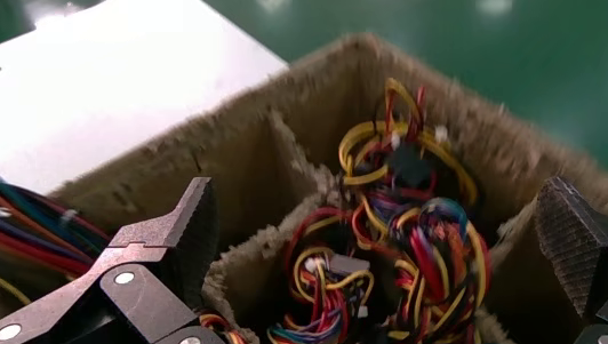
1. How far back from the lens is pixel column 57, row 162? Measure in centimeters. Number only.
69.2
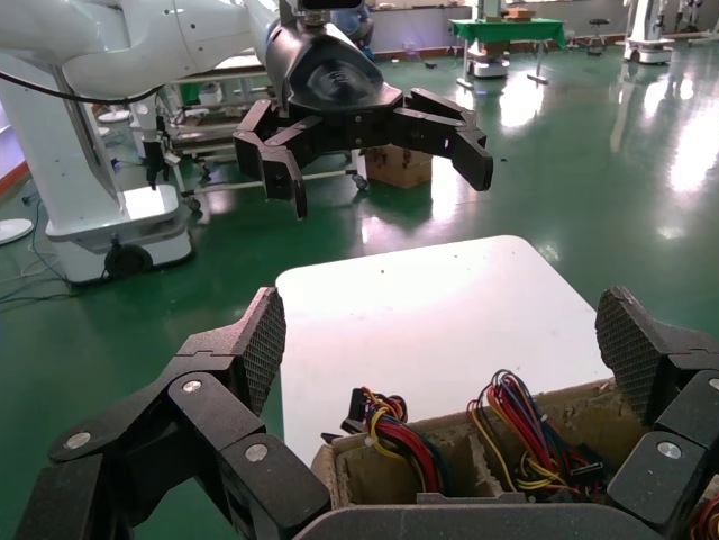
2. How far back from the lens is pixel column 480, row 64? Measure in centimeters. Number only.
558.3
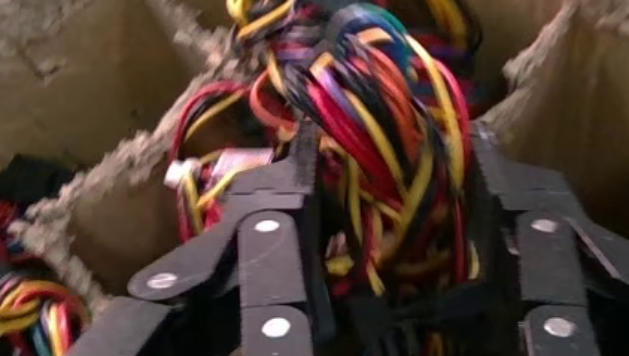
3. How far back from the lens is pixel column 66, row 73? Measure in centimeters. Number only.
28.0
